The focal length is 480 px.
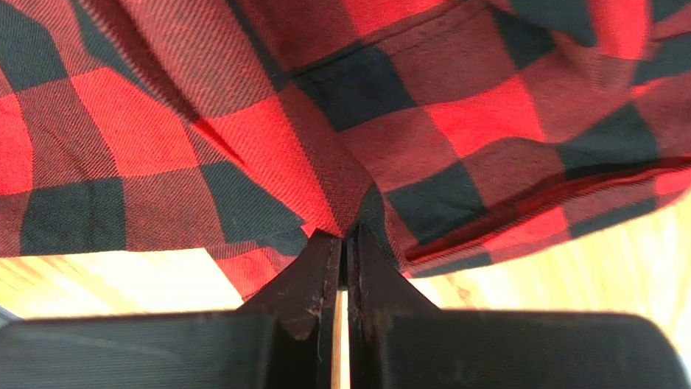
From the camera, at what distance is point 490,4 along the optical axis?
0.567ft

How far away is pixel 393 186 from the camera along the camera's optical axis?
226 millimetres

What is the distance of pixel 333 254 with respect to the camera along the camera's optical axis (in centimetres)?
11.2

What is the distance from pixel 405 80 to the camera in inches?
7.54

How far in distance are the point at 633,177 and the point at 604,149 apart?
0.022 m

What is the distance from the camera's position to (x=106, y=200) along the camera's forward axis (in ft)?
0.747

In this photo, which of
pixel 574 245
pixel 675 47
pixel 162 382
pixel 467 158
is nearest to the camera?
pixel 162 382

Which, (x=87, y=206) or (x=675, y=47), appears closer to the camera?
(x=675, y=47)

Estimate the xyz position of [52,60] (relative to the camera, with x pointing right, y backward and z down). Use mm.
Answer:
(-117, -187, -54)

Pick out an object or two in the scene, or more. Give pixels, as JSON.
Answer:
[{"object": "flannel", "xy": [160, 111]}]

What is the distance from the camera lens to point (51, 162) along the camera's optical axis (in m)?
0.219

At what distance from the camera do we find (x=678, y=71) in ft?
0.592

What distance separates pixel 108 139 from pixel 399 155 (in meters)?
0.130

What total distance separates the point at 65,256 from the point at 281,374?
266mm

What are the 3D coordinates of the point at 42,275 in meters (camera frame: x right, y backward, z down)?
(-0.176, -0.276, 0.047)

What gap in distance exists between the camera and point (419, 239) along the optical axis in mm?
246

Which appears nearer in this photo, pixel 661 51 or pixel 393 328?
pixel 393 328
